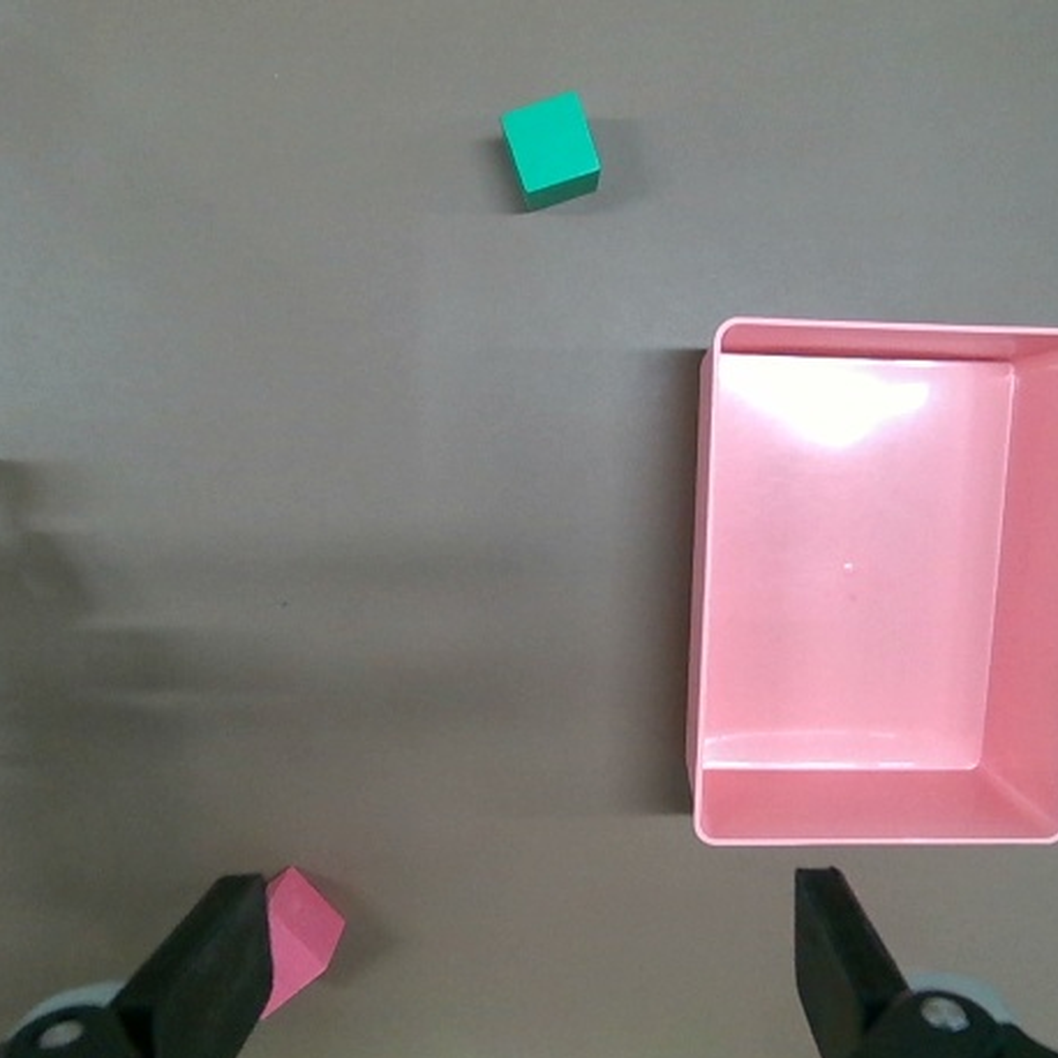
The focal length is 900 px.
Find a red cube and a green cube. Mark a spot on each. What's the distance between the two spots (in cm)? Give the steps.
Red cube: pixel (303, 932), depth ≈ 61.1 cm
Green cube: pixel (550, 146), depth ≈ 54.1 cm
Gap across the image ≈ 53.6 cm
Depth gap = 61.1 - 54.1 = 7.0 cm
Distance = √(gap across the image² + depth gap²) = √(53.6² + 7.0²) = 54.1 cm
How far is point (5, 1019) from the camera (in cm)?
66.4
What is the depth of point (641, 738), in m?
0.648
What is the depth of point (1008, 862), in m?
0.671
